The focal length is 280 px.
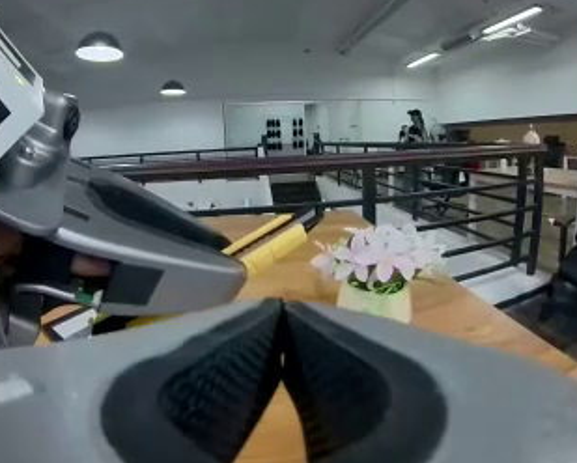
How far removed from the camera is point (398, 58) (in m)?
4.54

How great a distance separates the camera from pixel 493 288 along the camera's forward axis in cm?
171.0

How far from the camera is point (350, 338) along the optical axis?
8.4 centimetres

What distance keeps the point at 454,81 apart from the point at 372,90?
1848 mm

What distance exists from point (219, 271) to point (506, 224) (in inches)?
92.89

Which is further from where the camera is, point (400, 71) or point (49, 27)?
point (400, 71)

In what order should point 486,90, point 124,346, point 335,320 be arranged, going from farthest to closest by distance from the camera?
point 486,90 > point 335,320 > point 124,346

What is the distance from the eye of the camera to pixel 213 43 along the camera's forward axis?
4166 millimetres

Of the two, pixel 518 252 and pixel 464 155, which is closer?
pixel 464 155

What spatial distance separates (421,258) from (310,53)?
16.962 ft

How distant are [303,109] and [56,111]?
17.254ft

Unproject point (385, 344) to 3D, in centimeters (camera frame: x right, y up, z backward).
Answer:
(2.7, -3.3, -7.9)

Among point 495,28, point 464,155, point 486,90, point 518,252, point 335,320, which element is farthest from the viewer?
point 486,90

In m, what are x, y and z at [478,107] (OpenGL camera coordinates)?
(3.896, 2.307, -4.728)

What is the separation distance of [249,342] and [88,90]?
6.06 m

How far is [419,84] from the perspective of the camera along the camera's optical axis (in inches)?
188.55

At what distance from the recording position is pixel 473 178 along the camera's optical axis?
231.4 cm

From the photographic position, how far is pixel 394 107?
4873 millimetres

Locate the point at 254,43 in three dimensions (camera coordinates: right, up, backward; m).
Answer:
(-0.591, 3.298, -4.261)

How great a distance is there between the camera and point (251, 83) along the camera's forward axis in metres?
4.45

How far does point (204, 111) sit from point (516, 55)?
590.3 cm

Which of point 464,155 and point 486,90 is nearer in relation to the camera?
point 464,155

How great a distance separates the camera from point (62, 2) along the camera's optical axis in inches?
89.80
